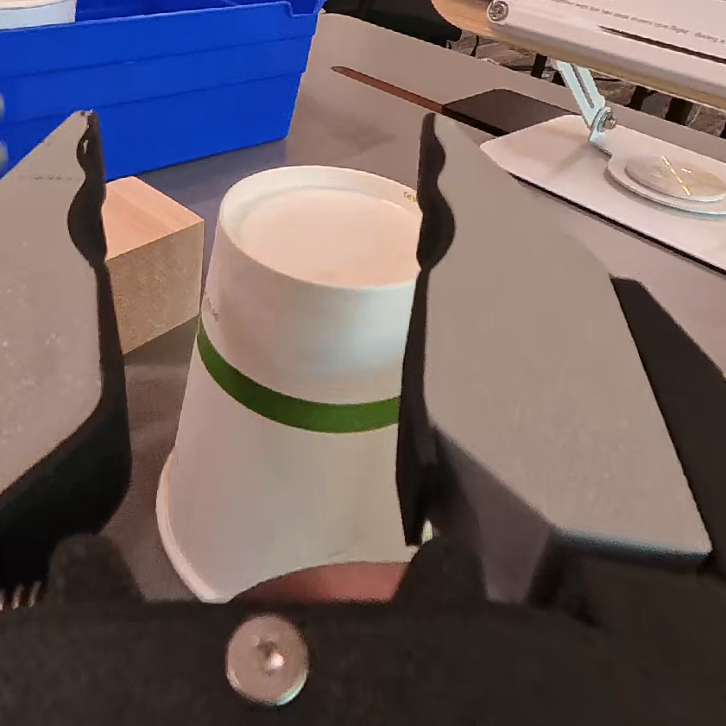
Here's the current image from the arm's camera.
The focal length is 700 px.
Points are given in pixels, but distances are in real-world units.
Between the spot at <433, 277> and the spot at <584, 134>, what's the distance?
roughly 517 millimeters
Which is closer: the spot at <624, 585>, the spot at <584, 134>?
The spot at <624, 585> is closest.
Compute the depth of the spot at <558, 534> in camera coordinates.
Maybe 71 millimeters.
